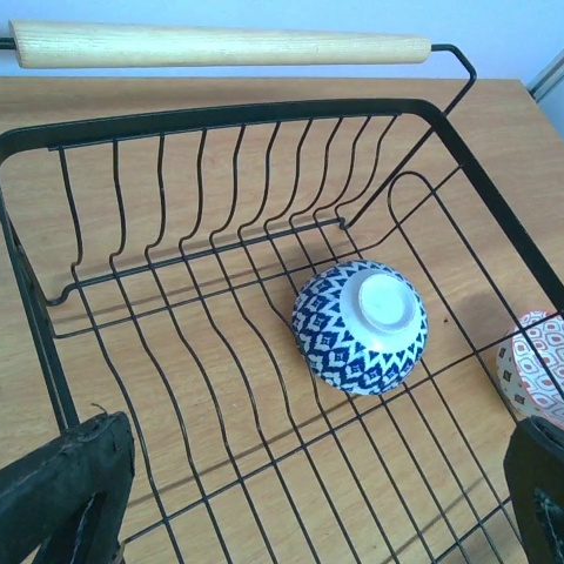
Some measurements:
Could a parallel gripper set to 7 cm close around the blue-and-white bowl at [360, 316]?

no

